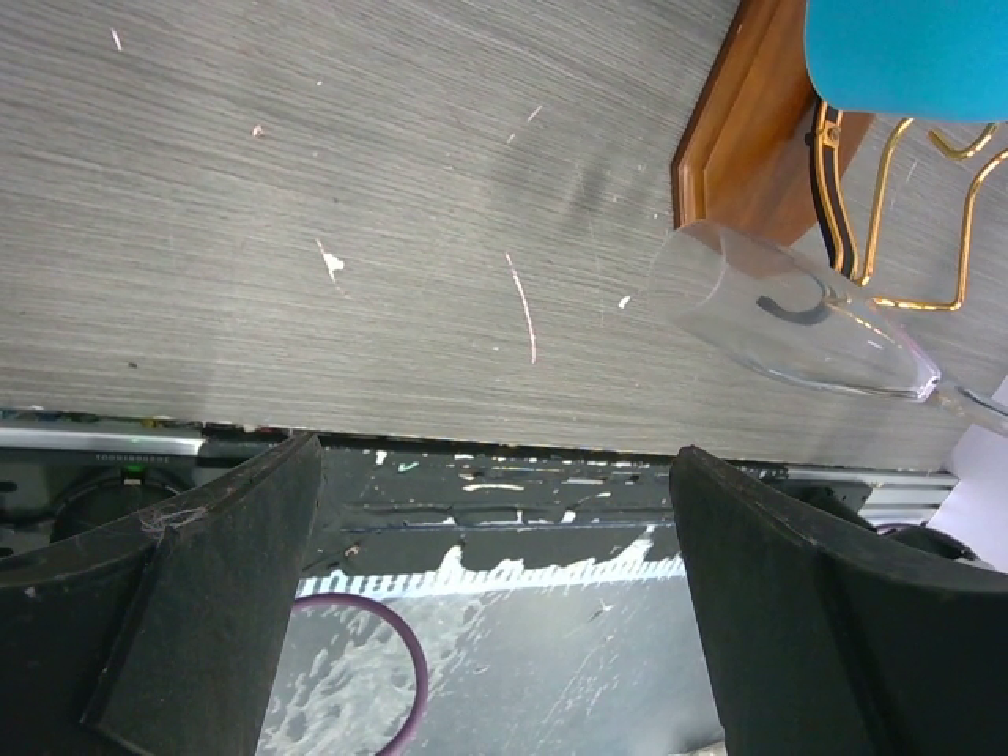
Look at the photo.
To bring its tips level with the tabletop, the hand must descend 19.5 centimeters.
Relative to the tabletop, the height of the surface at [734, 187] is 1.5 centimeters.
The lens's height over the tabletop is 30.4 centimeters.
